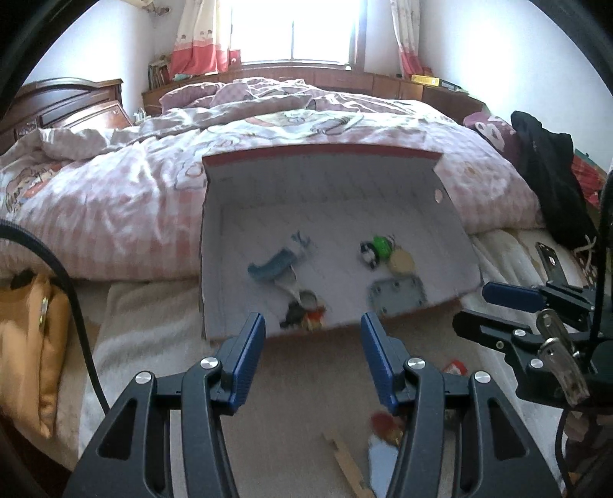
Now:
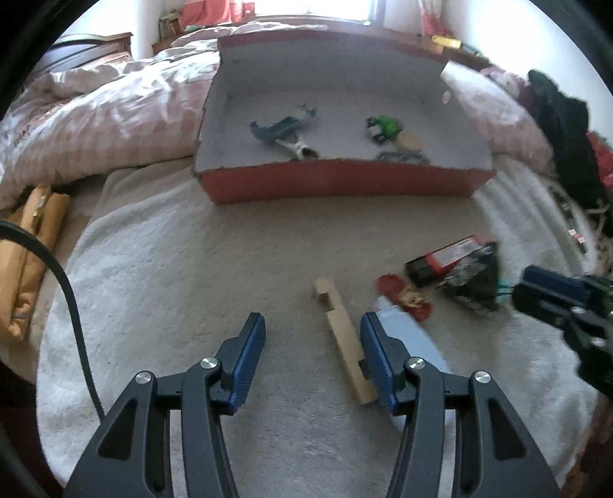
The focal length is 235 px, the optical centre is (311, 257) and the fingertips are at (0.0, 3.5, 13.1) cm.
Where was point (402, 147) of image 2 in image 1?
[396, 271]
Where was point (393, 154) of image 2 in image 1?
[387, 280]
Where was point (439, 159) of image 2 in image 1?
[431, 279]
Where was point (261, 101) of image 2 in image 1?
[255, 219]
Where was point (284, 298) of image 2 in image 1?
[299, 443]
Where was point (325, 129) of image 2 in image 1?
[321, 257]
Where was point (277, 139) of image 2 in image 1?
[276, 279]
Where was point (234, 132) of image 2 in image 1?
[232, 260]
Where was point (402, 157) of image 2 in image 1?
[395, 282]
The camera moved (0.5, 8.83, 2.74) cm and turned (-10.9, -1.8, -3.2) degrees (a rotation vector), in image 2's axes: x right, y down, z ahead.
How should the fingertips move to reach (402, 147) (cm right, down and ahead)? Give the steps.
Match in image 1: (396, 271)
Lens distortion: too large to triangulate
Depth ≈ 21.4 cm
Right of the camera ≈ 9.6 cm
Down from the camera ≈ -11.5 cm
From the fingertips = (right, down, depth) - fingertips = (9.6, -11.5, 21.4) - (0.0, 3.5, 13.1) = (9.6, -15.0, 8.3) cm
Is that point where the fingertips would close? no
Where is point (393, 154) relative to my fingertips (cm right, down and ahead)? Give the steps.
Match in image 1: (387, 280)
Lens distortion: too large to triangulate
Depth ≈ 21.1 cm
Right of the camera ≈ 8.3 cm
Down from the camera ≈ -10.4 cm
From the fingertips = (right, down, depth) - fingertips = (8.3, -10.4, 21.1) - (0.0, 3.5, 13.1) = (8.3, -13.9, 8.0) cm
Is that point where the fingertips would close? no
